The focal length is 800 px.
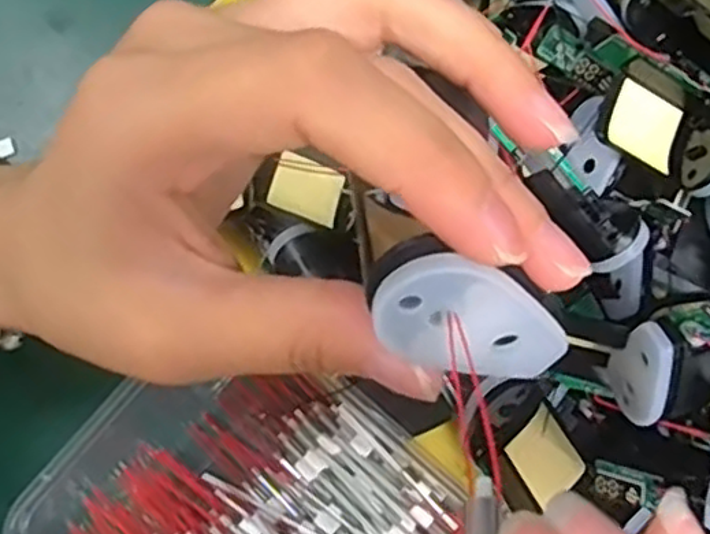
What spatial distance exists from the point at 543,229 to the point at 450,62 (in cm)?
3.6

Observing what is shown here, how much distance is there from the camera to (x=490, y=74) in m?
0.140

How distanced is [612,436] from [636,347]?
0.056 m

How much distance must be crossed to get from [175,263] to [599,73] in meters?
0.179

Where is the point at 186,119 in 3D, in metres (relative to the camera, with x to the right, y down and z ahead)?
(-0.025, -0.022, 0.121)

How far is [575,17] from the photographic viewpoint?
0.289 metres

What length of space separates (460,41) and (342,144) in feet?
0.136

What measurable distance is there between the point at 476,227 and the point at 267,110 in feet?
0.113

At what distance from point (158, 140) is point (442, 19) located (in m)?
0.055

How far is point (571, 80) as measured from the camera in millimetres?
270

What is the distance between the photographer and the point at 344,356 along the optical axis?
5.54 inches

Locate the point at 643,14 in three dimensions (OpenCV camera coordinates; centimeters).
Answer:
(10.8, -9.5, 28.4)

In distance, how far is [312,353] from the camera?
14.3 cm

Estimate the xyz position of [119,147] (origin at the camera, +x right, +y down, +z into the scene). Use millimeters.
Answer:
(-37, -19, 127)

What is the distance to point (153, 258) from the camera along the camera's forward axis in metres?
0.146

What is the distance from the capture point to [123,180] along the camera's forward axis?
0.433ft

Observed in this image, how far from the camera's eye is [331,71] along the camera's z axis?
10.9 centimetres

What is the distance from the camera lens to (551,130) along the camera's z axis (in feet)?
0.454
